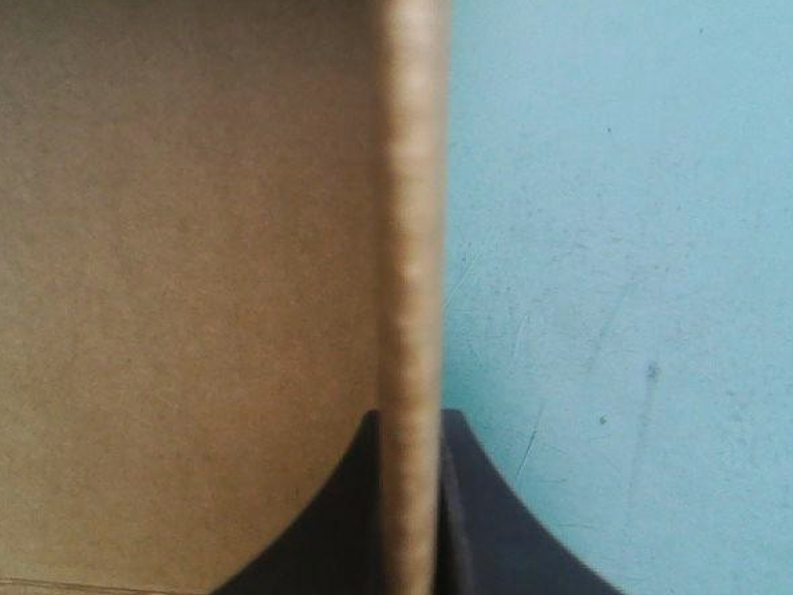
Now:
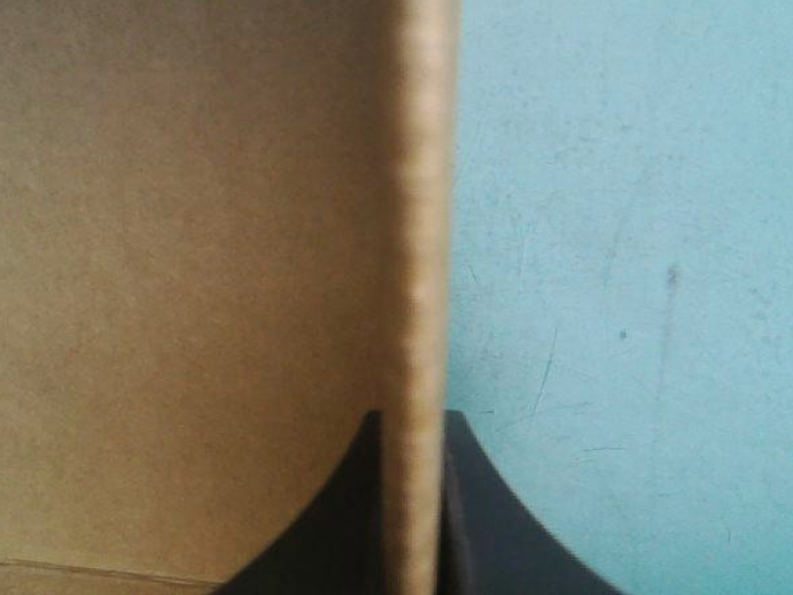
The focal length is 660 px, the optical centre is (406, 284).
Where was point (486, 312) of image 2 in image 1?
[479, 387]
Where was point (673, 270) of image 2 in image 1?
[653, 366]
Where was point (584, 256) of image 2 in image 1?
[572, 346]
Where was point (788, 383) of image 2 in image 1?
[762, 486]
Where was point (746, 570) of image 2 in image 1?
out of view
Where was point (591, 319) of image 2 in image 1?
[573, 403]
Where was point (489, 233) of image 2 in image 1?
[489, 319]
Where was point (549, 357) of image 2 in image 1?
[532, 433]
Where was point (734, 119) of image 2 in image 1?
[719, 239]
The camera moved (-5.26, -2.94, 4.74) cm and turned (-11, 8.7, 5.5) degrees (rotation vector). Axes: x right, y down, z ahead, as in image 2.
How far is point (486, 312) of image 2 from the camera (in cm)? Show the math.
Match in image 1: (479, 387)
Lens distortion: small
Corrected for the turn = (479, 387) rotated by (11, -8.7, -5.5) degrees = (381, 257)
Shift in x = 381 - 486 = -105 px
Pixels from centre = 381 - 406 = -25 px
Depth = (focal length × move right - pixels from centre × move ahead) / shift = (660 × (-5.26) - (-25) × 4.74) / (-105) = (-3471.6 - (-118.5)) / (-105) = -3353.1 / (-105) = 31.9 cm
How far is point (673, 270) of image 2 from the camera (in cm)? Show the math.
Match in image 1: (653, 366)
Lens distortion: small
Corrected for the turn = (653, 366) rotated by (11, -8.7, -5.5) degrees = (544, 220)
Shift in x = 544 - 673 = -129 px
Pixels from centre = 544 - 406 = 138 px
Depth = (focal length × move right - pixels from centre × move ahead) / shift = (660 × (-5.26) - 138 × 4.74) / (-129) = (-3471.6 - 654.12) / (-129) = -4125.72 / (-129) = 32.0 cm
